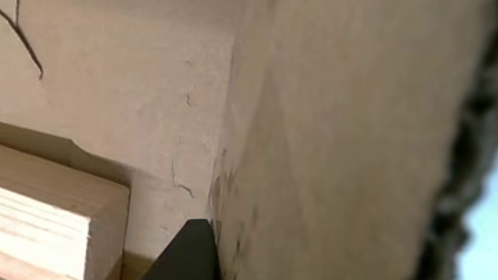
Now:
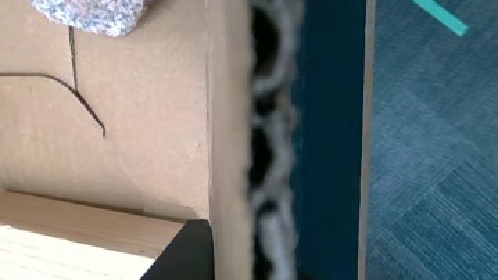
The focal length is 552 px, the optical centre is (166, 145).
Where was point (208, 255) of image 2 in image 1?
on the gripper
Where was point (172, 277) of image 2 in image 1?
on the gripper
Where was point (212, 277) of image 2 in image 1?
on the gripper
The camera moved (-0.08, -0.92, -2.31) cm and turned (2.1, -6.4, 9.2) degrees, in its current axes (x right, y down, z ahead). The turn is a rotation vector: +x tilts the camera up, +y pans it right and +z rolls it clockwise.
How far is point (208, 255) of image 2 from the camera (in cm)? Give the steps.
Same point in image 1: it moves with the camera, so can't triangulate
Estimated depth ≈ 8.7 cm
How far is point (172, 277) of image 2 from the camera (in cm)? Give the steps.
Same point in image 1: it moves with the camera, so can't triangulate
Estimated depth ≈ 7.8 cm
